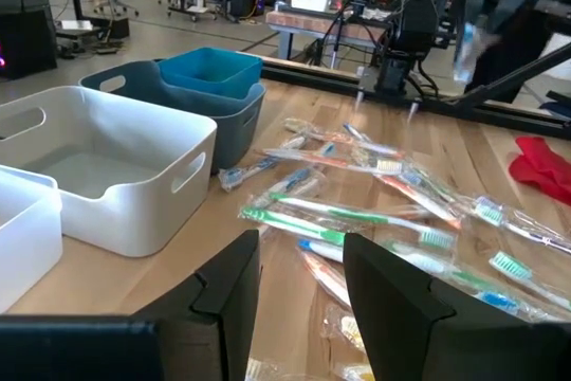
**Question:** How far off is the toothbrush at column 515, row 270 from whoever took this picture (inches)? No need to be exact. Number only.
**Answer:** 12

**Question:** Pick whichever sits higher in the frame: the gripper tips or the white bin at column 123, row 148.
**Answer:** the white bin at column 123, row 148

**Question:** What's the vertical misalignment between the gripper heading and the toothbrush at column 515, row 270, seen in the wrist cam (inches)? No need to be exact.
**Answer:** down 5

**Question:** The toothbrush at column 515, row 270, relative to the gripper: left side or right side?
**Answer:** right

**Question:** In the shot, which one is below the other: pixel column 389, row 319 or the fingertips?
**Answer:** pixel column 389, row 319

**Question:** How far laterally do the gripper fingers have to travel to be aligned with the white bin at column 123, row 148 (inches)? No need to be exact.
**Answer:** left 7

